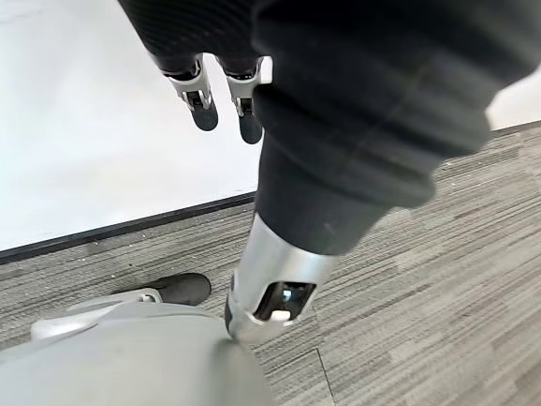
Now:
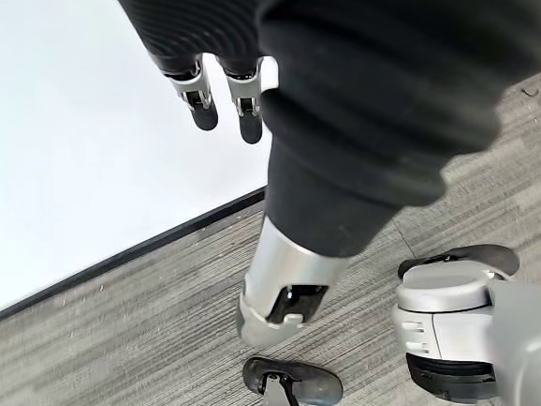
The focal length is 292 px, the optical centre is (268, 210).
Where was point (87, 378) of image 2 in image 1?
out of view
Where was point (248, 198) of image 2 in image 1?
[159, 217]
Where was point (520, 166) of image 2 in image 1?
[404, 232]
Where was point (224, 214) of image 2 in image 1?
[126, 229]
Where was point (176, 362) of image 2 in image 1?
hidden
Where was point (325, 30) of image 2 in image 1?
on the gripper
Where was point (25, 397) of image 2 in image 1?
out of view
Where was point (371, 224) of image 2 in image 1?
on the gripper
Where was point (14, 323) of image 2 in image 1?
out of view
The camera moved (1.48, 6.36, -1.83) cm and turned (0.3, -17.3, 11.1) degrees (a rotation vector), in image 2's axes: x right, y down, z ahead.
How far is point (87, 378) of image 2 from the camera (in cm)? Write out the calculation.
Match in image 1: out of view, so can't triangulate
Depth ≈ 56.7 cm
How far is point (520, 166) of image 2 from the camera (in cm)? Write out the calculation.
Match in image 1: (404, 232)
Lens distortion: small
Without the rotation = (404, 232) rotated by (-0.3, 17.3, -11.1) degrees = (535, 196)
Shift in y = 196 − 166 = 30 px
Pixels from centre = 196 − 210 = -14 px
Depth = (focal length × move down − pixels from centre × move ahead) ÷ shift = (292 × 6.36 − (-14) × (-1.83)) ÷ 30 = (1857.12 − 25.62) ÷ 30 = 1831.5 ÷ 30 = 61.0 cm
